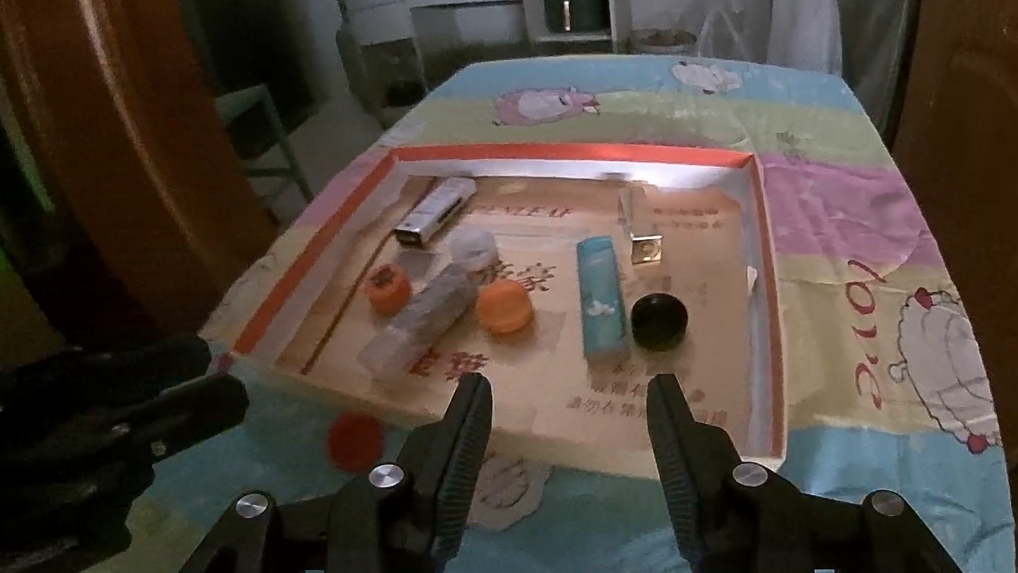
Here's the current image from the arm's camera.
To help a person at the camera spot the black cap seen at <659, 323>, should I tell them it's left or right of the red cap seen at <355, 441>?
right
Suppose the picture is spun 180°: on which side of the red cap seen at <355, 441> does the black cap seen at <659, 323> land, right or left?
left
